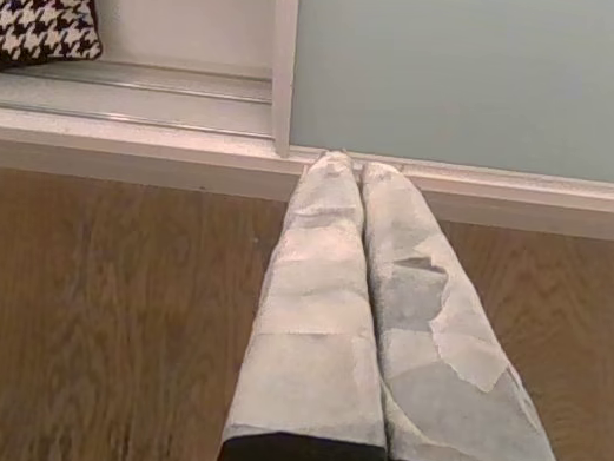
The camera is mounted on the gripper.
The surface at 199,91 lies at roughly 30.5 in from the camera.
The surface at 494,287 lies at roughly 31.6 in from the camera.
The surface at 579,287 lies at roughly 32.0 in from the camera.
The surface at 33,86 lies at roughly 30.1 in from the camera.
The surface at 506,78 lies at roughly 24.2 in from the camera.
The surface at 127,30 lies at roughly 31.3 in from the camera.
